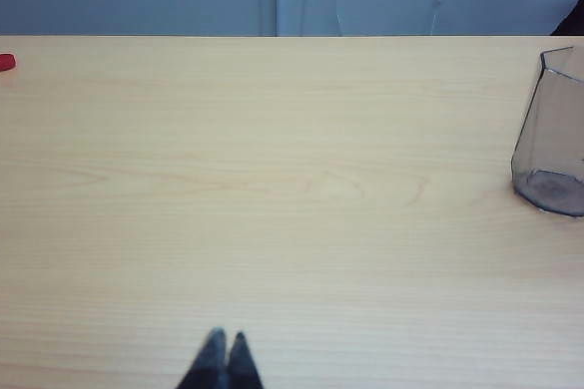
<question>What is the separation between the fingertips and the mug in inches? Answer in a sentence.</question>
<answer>The mug lies roughly 11.6 in from the fingertips.</answer>
